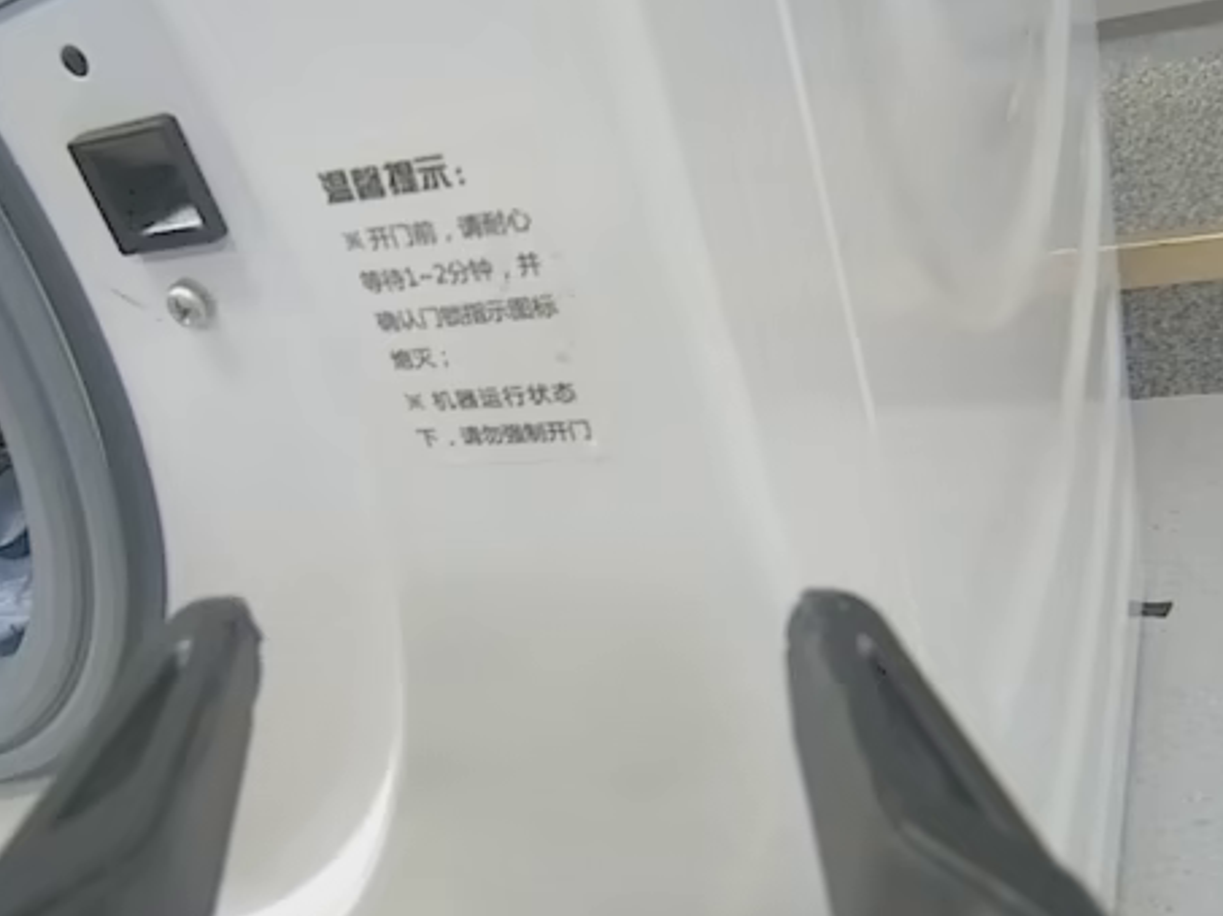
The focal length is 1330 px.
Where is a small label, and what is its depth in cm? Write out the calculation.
Position in the image: (465, 328)
Edges: (399, 159), (526, 457)
Span in pixels = √((526 − 399)² + (457 − 159)²) = 324 px
True span ≈ 4.8 cm
Distance = focal length × true span ÷ span in pixels = 1330 × 4.8 ÷ 324 = 19.7 cm
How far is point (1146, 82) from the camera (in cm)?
92.8
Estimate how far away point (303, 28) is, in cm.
17.2
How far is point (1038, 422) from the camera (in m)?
0.39
